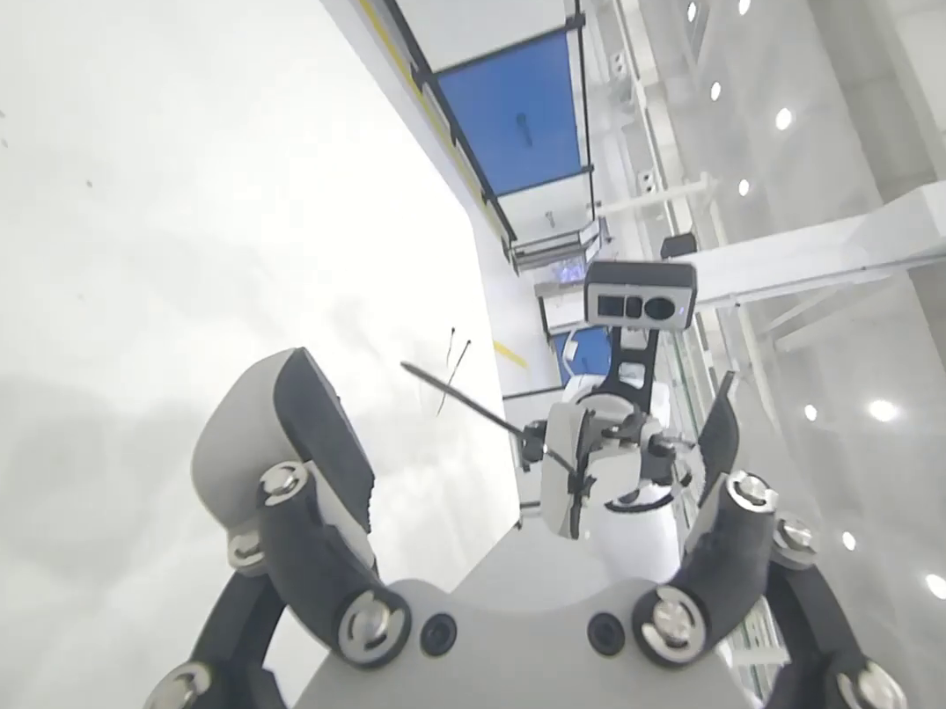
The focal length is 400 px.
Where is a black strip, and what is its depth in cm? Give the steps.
Pixel: (577, 21)
Opposite edges: (440, 77), (585, 18)
Span in the image = sqrt((585 - 440)^2 + (77 - 18)^2) = 157 px
Real span: about 85.0 cm
Depth = focal length * real span / span in the image = 400 * 85.0 / 157 = 216.6 cm
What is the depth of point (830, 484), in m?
3.776
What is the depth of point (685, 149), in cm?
470.2
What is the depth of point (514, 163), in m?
3.094
